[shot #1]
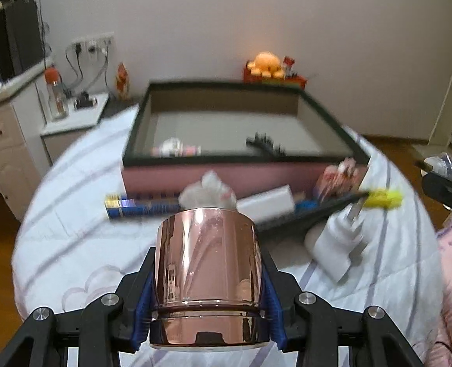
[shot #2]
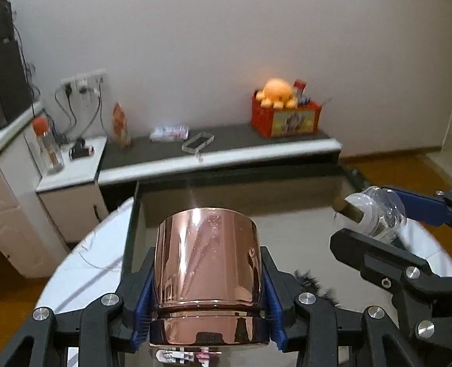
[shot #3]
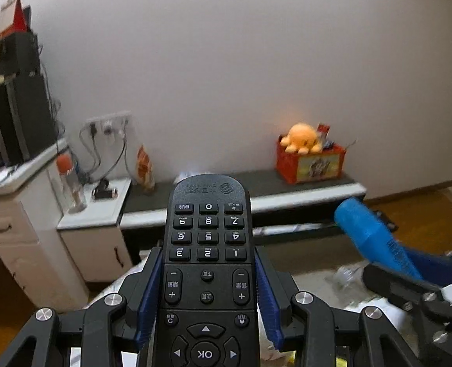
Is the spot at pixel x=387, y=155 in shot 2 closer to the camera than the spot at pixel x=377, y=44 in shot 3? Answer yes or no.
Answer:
no
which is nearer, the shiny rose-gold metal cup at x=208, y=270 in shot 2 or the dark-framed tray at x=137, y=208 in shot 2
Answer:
shiny rose-gold metal cup
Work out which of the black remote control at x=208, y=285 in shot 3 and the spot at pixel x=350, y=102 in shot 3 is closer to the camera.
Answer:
black remote control at x=208, y=285 in shot 3
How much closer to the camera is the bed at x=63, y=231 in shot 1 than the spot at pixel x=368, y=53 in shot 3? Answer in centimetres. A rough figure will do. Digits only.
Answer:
92
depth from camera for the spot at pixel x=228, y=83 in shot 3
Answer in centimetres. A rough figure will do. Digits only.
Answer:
109
